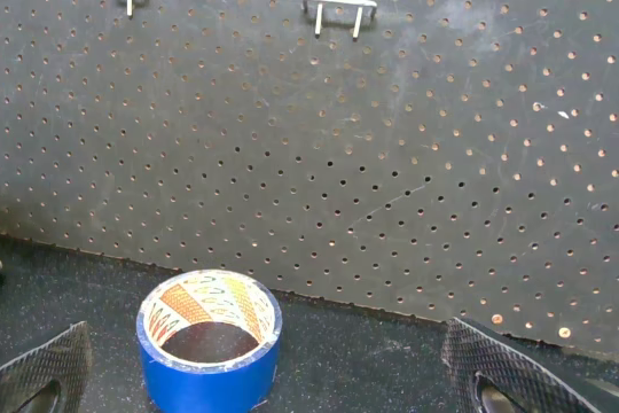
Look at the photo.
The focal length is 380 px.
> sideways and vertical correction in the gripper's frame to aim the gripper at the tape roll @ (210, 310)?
left: 47 mm and down: 130 mm
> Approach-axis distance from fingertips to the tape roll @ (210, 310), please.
143 mm
